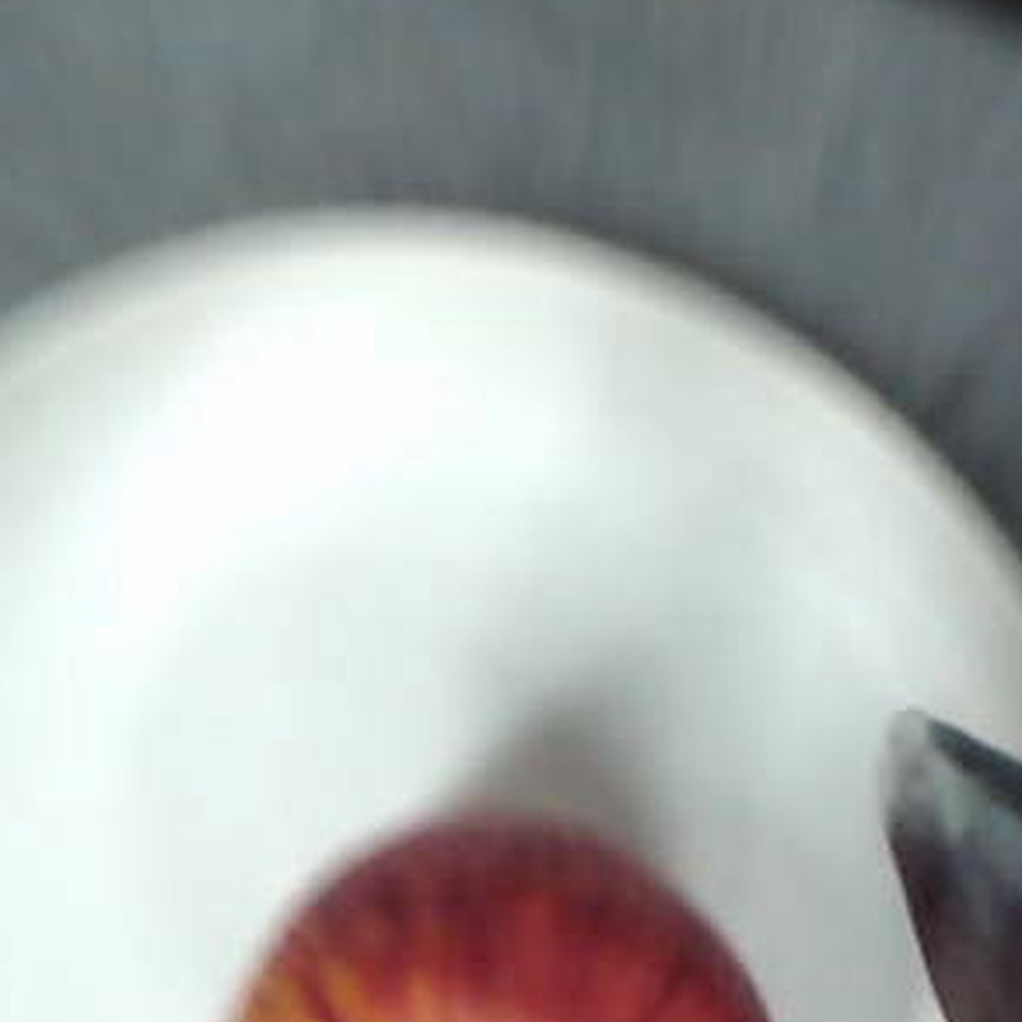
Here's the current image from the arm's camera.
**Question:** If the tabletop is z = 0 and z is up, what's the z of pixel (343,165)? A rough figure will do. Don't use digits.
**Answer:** zero centimetres

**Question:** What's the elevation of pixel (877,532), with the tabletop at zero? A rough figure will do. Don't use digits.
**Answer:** two centimetres

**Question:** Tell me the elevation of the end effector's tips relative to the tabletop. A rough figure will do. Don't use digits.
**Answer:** eleven centimetres

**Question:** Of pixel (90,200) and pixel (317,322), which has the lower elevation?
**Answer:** pixel (90,200)

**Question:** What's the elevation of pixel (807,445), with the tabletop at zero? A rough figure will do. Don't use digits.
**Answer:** two centimetres

